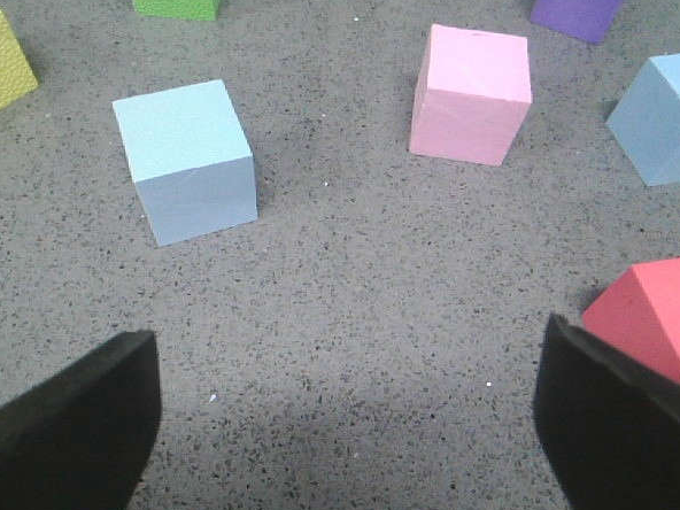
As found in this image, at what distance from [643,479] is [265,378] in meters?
0.233

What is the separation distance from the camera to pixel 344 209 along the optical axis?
0.350 meters

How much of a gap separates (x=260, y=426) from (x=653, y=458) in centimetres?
22.9

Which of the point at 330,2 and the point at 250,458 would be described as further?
the point at 330,2

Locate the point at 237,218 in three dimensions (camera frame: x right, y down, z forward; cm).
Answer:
(-6.1, -2.1, 33.3)

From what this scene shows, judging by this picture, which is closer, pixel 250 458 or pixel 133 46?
pixel 250 458

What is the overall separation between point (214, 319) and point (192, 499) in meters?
0.088

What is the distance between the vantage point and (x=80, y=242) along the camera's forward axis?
1.071 feet

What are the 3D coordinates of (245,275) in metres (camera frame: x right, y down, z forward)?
(-0.054, 0.011, 0.323)

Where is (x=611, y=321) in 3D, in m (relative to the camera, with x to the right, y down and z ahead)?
(0.141, 0.034, 0.294)

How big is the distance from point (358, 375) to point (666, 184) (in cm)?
25.2

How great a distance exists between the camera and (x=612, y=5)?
41.8 centimetres

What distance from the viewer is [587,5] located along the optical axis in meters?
0.427

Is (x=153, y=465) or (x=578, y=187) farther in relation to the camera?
(x=578, y=187)

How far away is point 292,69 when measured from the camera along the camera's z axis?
41.1cm

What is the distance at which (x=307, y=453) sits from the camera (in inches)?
10.88

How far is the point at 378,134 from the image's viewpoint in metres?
0.384

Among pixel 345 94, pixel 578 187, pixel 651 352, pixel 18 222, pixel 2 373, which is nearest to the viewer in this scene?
pixel 651 352

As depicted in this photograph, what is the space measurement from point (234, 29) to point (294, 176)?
149 millimetres

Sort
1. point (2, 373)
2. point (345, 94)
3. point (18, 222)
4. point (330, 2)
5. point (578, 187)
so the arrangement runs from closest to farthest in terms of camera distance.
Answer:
point (2, 373) → point (18, 222) → point (578, 187) → point (345, 94) → point (330, 2)

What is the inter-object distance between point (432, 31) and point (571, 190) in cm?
13.8

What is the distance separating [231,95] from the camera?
39.3 centimetres

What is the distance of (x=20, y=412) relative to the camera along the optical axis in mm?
71
